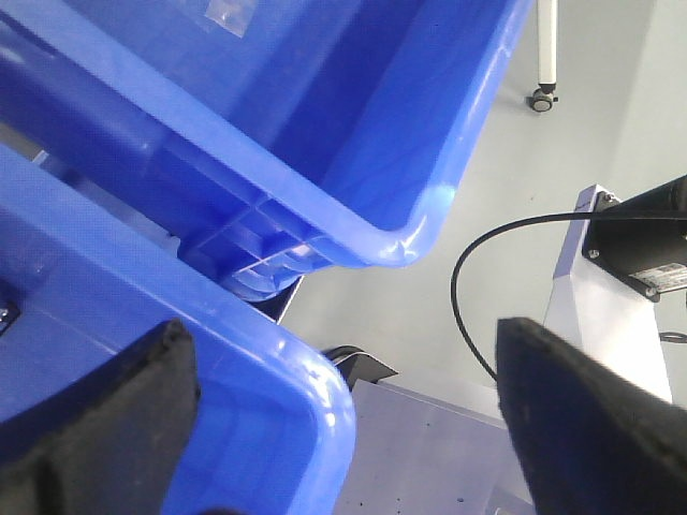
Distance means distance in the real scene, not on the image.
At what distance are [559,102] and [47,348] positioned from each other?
1640 millimetres

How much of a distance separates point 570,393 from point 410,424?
29.51 inches

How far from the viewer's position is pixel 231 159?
7.32 inches

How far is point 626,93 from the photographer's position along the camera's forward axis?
1756mm

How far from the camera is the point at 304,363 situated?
17.7 centimetres

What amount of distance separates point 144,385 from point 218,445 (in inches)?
6.82

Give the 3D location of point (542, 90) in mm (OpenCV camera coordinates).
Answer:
(586, -430, 1573)

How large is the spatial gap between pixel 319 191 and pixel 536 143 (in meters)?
1.48

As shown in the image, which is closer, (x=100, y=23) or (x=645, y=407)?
(x=645, y=407)

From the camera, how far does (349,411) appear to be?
0.607 feet

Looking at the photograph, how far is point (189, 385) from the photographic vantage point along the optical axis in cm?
10.9

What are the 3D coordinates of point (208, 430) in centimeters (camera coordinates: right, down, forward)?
(-6.5, 9.4, 25.6)

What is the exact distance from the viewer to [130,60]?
180mm

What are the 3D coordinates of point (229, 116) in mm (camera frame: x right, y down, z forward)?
(-80, -84, 371)

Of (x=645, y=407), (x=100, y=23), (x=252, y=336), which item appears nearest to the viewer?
(x=645, y=407)

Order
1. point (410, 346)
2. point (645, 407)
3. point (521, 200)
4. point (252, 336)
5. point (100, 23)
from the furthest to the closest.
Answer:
point (521, 200), point (410, 346), point (100, 23), point (252, 336), point (645, 407)

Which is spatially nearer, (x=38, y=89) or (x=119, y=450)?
(x=119, y=450)

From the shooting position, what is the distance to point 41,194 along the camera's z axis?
0.510 feet

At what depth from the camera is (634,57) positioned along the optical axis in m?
1.82

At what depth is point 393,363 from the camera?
3.810 ft

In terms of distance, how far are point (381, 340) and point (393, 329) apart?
0.04 meters

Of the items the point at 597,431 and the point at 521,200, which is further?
the point at 521,200

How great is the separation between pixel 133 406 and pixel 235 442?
0.16 meters
